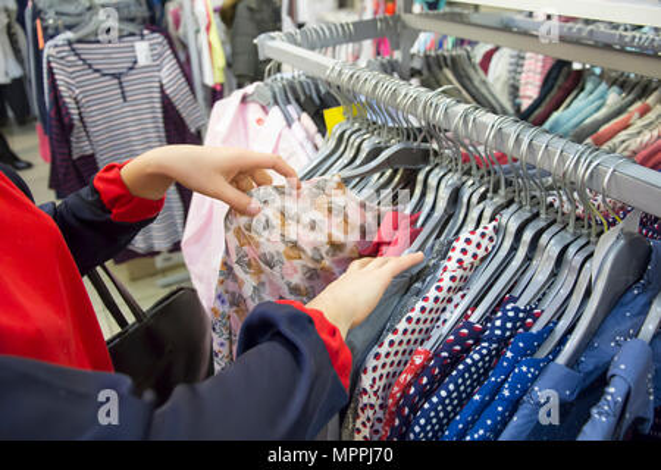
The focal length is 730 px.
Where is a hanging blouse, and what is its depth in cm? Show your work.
Position in the image: (125, 112)
Edge pixels: (102, 44), (172, 247)
Span in the image = √((172 - 102)² + (247 - 44)²) = 215 px
Physical span ≈ 62.0 cm
Distance = focal length × physical span / span in the image = 730 × 62.0 / 215 = 210.5 cm
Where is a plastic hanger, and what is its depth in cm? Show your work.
Position in the image: (519, 254)
Edge pixels: (481, 320), (551, 137)
Span in the image = √((551 - 481)² + (320 - 137)²) = 196 px
Physical span ≈ 25.3 cm
Distance = focal length × physical span / span in the image = 730 × 25.3 / 196 = 94.2 cm
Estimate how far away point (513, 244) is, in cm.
95.5
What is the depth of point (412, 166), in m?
1.11
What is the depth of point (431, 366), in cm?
87.5
